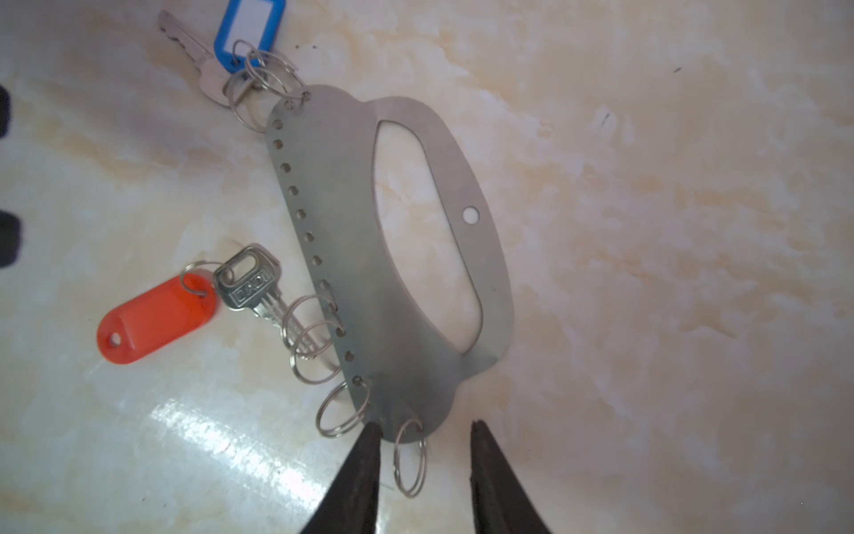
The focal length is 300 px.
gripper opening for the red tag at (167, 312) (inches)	0.9
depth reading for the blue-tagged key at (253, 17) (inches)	5.5
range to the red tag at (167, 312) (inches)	4.8
